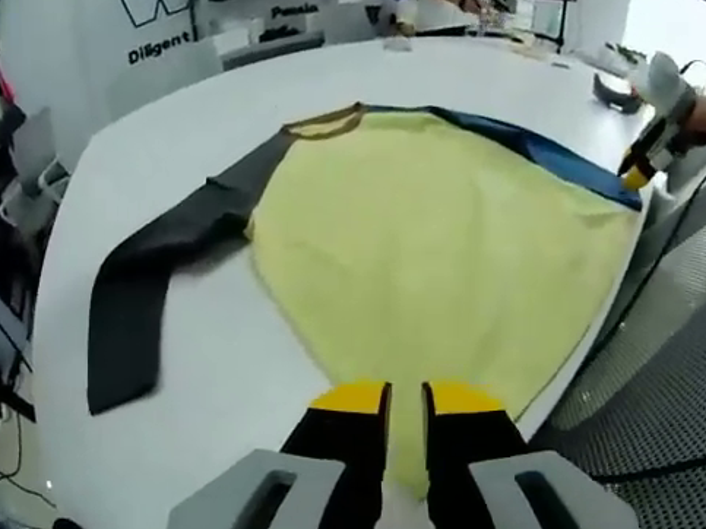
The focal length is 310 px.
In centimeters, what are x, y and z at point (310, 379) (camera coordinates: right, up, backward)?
(-2.8, -7.2, -18.6)

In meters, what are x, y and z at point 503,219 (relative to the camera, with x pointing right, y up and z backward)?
(0.140, 0.041, -0.264)

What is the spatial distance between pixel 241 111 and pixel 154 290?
0.422 metres

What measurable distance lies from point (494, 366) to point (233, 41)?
7.419 ft

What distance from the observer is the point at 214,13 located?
1710mm

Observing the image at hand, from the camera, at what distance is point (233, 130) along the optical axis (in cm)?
45.8

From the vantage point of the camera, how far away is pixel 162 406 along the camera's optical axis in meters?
0.173

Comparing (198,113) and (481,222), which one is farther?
(198,113)

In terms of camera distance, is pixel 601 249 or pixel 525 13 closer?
pixel 601 249

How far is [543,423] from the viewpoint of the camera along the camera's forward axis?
5.87 inches

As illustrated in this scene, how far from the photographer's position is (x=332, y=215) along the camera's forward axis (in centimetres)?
28.5

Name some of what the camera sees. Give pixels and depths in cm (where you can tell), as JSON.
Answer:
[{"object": "brown collar", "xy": [328, 122], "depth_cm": 42.8}, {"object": "black cable", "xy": [657, 262]}, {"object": "white table", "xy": [189, 349], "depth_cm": 20.3}, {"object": "dark grey sleeve", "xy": [160, 276], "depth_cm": 25.1}, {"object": "yellow garment", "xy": [423, 247], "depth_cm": 24.9}]

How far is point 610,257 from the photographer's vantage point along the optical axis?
22.1 cm

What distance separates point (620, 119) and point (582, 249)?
62.4cm

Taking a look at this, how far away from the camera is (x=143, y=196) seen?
0.354 meters

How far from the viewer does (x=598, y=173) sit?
0.320 meters

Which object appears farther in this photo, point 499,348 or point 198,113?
point 198,113

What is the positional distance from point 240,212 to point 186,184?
164 mm
